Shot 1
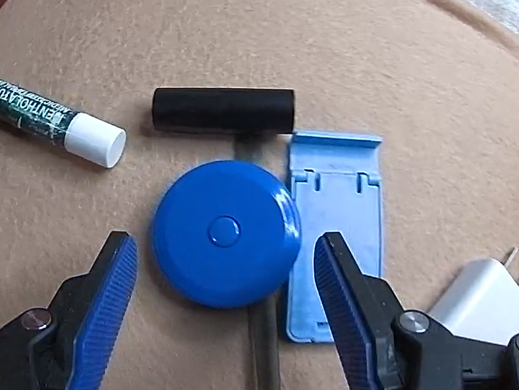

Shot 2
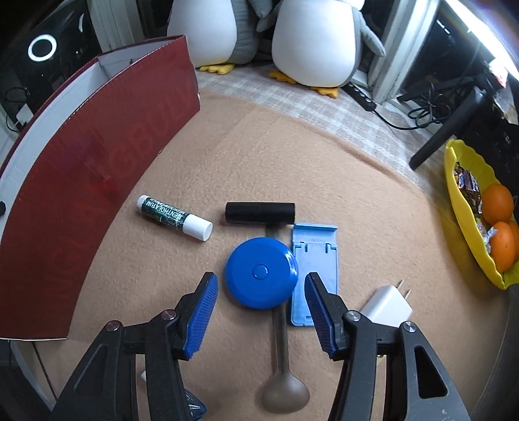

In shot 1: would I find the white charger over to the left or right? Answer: right
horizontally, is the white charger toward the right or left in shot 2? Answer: right
